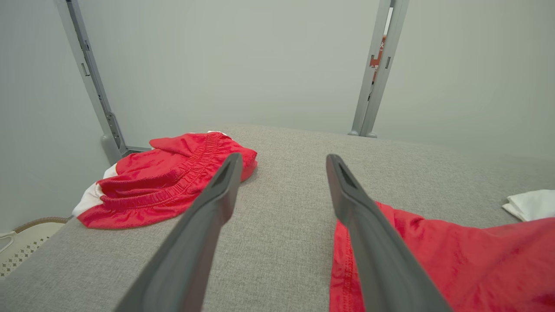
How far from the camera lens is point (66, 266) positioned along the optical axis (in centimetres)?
19.4

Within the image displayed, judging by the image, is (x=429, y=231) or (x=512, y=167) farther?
(x=512, y=167)

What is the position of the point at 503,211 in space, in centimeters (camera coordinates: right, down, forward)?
(29.2, 8.0, 25.9)

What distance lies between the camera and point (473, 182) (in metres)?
0.310

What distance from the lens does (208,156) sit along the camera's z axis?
296mm

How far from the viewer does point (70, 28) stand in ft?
1.652

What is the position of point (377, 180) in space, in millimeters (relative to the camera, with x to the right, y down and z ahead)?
(144, 44, 305)

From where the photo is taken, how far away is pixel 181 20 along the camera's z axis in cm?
65.1

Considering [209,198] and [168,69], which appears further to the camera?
[168,69]

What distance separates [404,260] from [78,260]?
0.285m

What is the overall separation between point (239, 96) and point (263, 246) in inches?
24.52

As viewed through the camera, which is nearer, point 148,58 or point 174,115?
point 148,58

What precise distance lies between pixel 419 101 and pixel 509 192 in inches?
18.34

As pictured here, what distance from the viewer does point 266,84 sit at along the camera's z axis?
0.721m

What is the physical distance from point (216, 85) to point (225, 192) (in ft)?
2.402

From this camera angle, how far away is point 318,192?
280 mm

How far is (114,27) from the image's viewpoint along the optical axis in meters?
0.677
